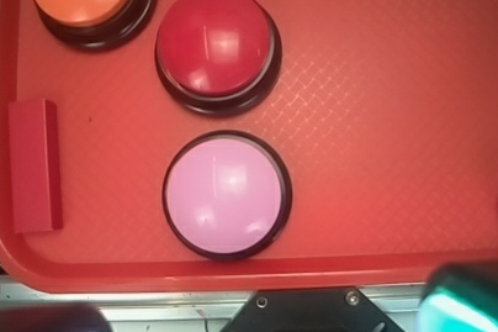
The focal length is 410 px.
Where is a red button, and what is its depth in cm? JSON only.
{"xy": [213, 35], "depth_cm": 24.6}
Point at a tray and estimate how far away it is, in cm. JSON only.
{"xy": [416, 101], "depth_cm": 28.5}
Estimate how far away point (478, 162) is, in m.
0.284
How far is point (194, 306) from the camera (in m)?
0.275
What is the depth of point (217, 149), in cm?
24.9
